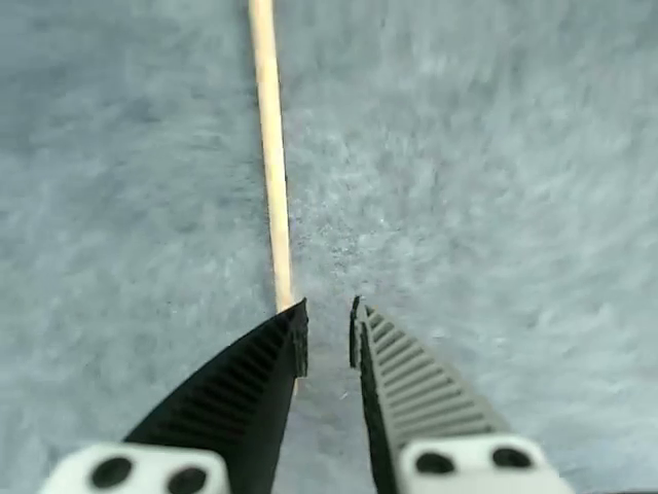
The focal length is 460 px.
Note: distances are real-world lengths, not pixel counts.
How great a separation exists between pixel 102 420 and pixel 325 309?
0.346 ft

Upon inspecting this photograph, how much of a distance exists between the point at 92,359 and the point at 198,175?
3.42 inches

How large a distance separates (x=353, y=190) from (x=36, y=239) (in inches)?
3.94

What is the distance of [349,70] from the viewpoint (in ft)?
0.41

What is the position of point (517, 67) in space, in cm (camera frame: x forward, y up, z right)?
(12.8, 4.9, 5.2)

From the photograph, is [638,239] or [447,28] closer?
[447,28]

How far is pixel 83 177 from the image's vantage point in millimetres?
136

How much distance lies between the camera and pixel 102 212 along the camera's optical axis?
0.14 metres

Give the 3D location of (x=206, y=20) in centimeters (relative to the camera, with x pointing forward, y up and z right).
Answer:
(11.7, 5.7, -3.1)

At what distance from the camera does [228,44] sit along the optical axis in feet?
0.40

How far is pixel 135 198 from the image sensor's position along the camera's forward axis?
141 millimetres

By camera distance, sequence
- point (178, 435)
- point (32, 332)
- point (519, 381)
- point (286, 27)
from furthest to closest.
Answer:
point (519, 381)
point (32, 332)
point (286, 27)
point (178, 435)

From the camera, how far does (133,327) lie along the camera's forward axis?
0.17 m

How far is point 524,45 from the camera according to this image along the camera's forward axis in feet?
0.41

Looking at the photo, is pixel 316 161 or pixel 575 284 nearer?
pixel 316 161

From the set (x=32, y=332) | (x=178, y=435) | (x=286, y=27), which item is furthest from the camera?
(x=32, y=332)

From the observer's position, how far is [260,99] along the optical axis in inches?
5.03

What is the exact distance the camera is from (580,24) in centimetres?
12.3

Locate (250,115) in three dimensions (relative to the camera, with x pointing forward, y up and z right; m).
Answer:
(0.130, 0.037, -0.022)

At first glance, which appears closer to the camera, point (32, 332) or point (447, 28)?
point (447, 28)

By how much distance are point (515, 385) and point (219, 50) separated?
0.17m

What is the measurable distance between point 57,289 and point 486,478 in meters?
0.14

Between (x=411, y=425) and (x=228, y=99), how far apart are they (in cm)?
9.5
